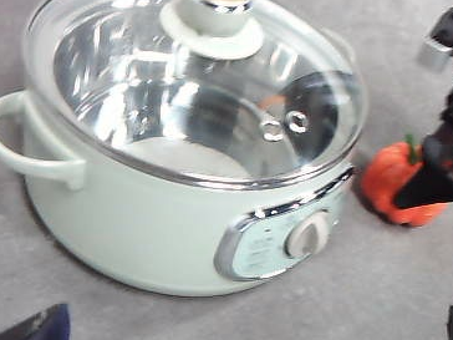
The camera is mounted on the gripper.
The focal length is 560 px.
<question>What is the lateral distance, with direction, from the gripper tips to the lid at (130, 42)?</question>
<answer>104 mm to the left</answer>
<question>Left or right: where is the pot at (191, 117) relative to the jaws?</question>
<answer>left</answer>
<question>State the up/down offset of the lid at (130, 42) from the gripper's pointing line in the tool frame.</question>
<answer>35 mm up</answer>
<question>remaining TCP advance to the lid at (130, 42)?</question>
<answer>350 mm</answer>
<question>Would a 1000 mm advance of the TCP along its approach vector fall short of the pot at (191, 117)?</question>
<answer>nope</answer>
